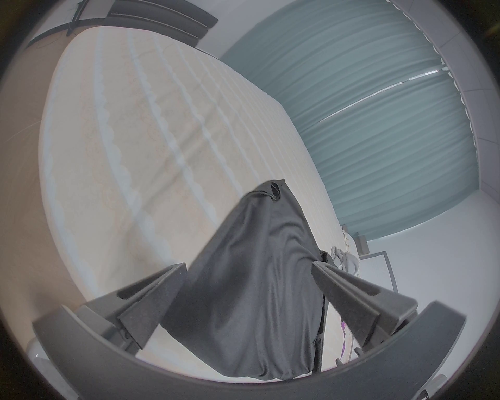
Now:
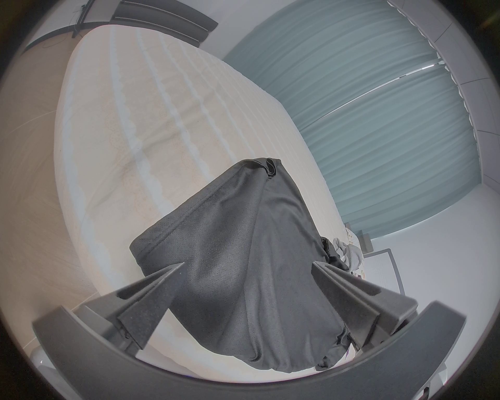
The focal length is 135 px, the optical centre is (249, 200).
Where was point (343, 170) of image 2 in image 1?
[342, 174]
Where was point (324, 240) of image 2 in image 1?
[323, 253]
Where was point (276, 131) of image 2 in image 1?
[279, 141]
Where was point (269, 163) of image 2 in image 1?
[273, 187]
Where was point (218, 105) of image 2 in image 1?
[220, 124]
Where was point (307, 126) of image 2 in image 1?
[307, 128]
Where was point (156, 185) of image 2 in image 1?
[165, 246]
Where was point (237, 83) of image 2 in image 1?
[239, 90]
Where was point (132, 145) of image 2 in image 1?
[130, 201]
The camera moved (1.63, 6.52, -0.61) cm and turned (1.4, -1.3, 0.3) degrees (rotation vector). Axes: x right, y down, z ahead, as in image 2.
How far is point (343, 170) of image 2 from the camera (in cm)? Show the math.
Match in image 1: (342, 174)
Lens distortion: too large to triangulate
Estimated depth ≈ 134.9 cm
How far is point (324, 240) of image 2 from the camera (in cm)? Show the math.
Match in image 1: (323, 253)
Lens distortion: too large to triangulate
Estimated depth ≈ 43.7 cm
